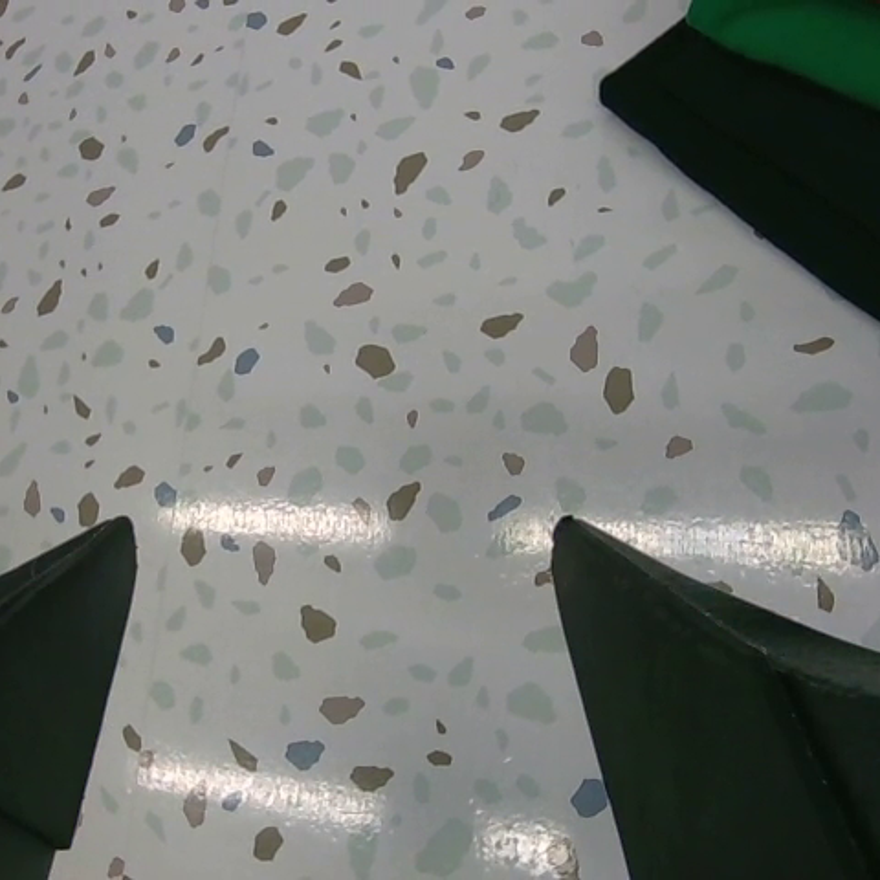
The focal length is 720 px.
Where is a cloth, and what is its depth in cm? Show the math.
Position in the image: (820, 169)
Edge pixels: (752, 222), (847, 99)
Apparent size = √((847 - 752)² + (222 - 99)²) = 155 px
True size ≈ 5.7 cm
Distance from the camera = focal length × true size / apparent size = 720 × 5.7 / 155 = 26.5 cm
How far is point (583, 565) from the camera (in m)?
0.13
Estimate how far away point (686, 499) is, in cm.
28.7
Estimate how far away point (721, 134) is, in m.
0.29
